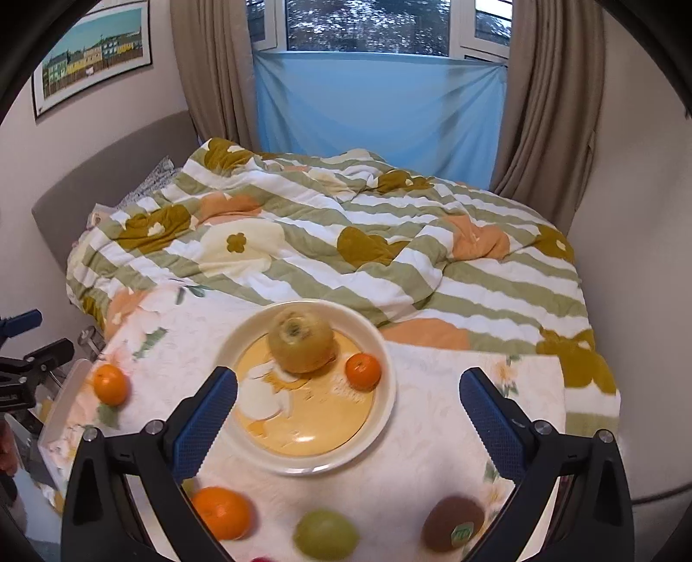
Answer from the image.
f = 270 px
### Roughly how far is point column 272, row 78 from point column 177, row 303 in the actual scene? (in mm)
around 1430 millimeters

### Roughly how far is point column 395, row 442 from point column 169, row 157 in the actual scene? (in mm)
around 1657 millimeters

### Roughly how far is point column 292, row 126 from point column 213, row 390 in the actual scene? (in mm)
around 1592 millimeters

